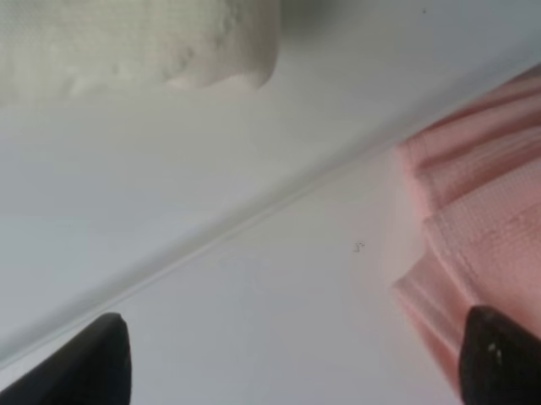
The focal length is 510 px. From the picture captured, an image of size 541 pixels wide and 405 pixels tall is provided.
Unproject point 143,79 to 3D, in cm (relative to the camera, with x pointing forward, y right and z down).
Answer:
(11.3, -2.9, -2.8)

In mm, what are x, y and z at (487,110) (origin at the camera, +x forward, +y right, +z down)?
(195, 80, -36)

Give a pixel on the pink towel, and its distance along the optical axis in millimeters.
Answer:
(482,219), 208 millimeters

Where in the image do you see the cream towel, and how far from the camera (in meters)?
(136,42), 0.111 meters

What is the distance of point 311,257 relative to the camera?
213 mm

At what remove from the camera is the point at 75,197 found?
196 mm

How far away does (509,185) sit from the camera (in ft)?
0.670

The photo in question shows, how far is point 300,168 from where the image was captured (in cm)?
20.1

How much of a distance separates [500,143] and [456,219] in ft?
0.111

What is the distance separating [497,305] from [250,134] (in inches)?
4.95

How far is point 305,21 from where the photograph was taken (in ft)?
0.599

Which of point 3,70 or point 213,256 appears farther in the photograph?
point 213,256

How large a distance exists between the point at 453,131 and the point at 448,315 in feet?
0.255

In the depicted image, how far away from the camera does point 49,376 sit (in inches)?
3.59

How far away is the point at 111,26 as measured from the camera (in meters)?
0.110

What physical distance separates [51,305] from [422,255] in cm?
15.2

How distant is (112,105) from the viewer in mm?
188

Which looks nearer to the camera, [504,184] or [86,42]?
[86,42]

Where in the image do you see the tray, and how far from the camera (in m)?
(127,186), 0.196 m
